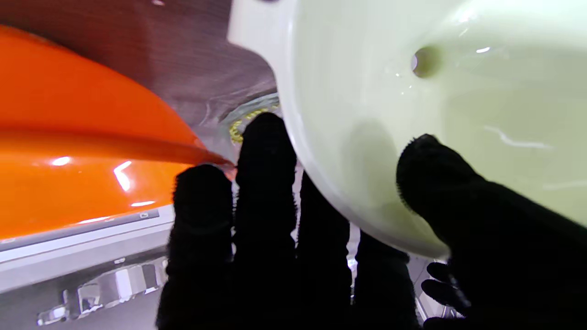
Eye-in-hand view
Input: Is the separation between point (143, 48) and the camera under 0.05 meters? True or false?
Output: false
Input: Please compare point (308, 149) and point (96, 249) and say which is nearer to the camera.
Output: point (308, 149)
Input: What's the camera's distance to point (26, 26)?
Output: 0.080 meters
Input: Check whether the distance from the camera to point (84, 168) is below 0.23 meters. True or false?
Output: true
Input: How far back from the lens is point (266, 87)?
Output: 0.165 meters
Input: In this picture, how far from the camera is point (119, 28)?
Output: 0.091 meters
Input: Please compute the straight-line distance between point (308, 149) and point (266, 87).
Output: 0.101 meters
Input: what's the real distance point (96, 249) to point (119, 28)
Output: 0.378 meters
